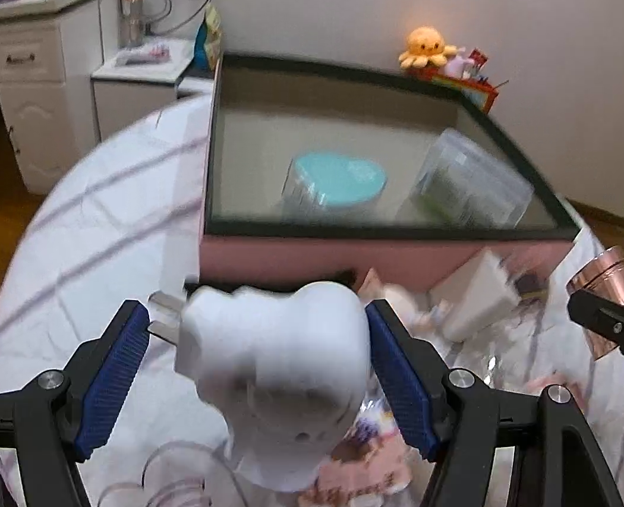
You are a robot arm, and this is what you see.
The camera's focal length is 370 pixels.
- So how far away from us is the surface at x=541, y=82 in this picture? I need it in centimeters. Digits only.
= 130.9
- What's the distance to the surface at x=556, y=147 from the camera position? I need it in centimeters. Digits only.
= 155.6
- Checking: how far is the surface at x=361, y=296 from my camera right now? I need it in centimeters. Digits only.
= 18.6
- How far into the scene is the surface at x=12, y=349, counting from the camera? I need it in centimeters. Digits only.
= 14.1
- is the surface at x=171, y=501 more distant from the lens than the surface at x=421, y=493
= No.
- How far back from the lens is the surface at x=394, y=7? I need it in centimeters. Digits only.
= 111.5
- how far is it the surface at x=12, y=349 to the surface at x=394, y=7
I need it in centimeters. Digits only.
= 144.6
